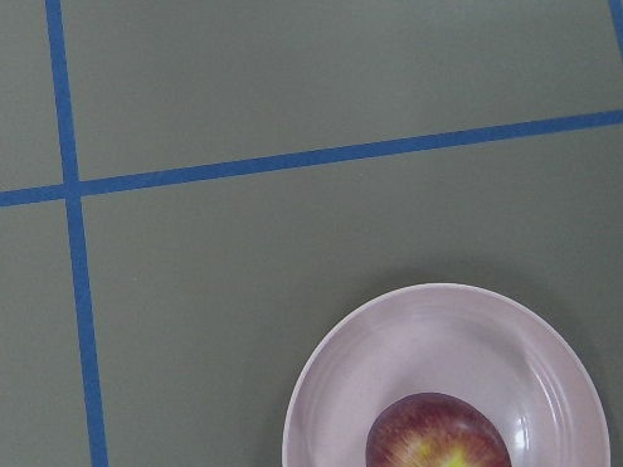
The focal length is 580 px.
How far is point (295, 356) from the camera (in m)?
0.38
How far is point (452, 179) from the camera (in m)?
0.40
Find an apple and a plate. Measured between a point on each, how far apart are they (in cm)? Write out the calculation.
Apple: at (436, 451), depth ≈ 30.4 cm
Plate: at (463, 341), depth ≈ 38.3 cm
Offset across the image ≈ 5.6 cm
Depth offset = 38.3 - 30.4 = 7.9 cm
Straight-line distance = √(offset across the image² + depth offset²) = √(5.6² + 7.9²) = 9.7 cm
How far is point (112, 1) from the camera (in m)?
0.41
